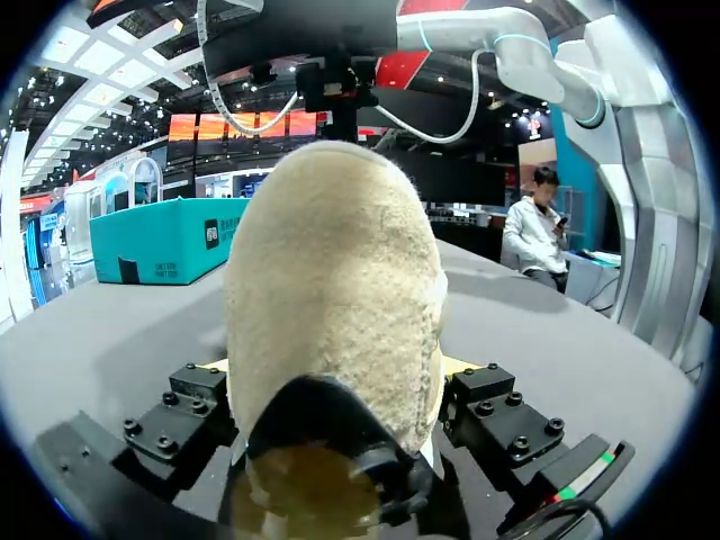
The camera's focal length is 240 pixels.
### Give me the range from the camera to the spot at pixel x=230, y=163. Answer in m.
4.201 m.

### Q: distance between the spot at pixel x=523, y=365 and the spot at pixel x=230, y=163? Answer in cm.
That's roughly 539.9 cm.

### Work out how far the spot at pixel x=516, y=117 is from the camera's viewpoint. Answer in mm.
About 3085 mm.

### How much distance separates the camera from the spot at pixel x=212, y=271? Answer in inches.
I'd say 15.7 in.

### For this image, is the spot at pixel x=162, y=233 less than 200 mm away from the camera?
no

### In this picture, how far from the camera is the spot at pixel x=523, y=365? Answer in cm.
I'd say 14.4 cm.

